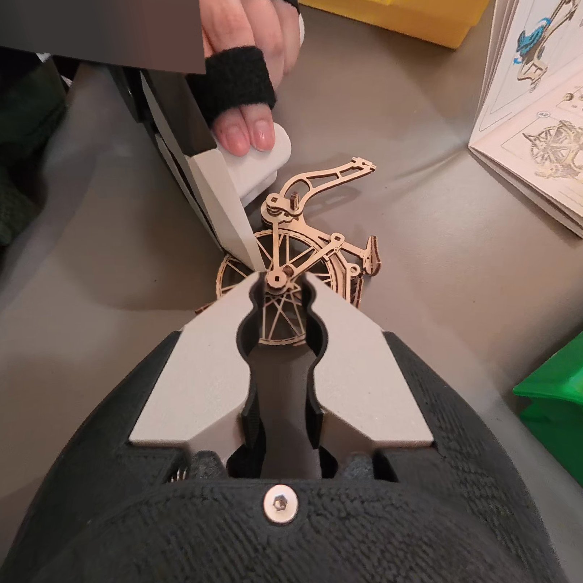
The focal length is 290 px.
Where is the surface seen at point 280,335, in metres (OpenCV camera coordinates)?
(-0.006, 0.025, 0.164)

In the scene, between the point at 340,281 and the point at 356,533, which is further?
the point at 340,281

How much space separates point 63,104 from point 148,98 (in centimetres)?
16.3

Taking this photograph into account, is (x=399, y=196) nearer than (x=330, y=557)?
No

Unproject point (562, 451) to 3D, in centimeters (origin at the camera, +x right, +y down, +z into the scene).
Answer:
(11.7, 7.0, 12.7)

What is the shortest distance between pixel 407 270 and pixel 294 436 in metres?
0.113

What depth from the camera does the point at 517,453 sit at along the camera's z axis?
0.139 metres

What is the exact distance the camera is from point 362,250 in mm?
164

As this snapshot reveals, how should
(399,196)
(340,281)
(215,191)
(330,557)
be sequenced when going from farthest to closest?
(399,196) → (340,281) → (215,191) → (330,557)

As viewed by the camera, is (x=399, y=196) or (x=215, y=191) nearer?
(x=215, y=191)

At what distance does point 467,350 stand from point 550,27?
178 millimetres

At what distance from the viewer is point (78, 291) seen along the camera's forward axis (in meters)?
0.179

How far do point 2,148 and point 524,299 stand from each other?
327mm

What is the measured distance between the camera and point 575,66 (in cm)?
20.9

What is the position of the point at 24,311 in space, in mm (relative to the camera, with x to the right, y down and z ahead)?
(-165, 13, 176)

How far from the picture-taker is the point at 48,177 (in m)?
0.212

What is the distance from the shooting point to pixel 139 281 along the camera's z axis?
180mm

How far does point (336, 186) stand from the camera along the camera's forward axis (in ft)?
0.647

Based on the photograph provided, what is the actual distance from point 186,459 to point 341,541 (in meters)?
0.035

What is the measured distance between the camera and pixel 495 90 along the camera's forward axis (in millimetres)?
176

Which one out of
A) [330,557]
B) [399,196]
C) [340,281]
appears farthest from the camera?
[399,196]

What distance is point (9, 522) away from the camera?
0.450 feet

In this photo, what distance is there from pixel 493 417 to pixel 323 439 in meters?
0.120
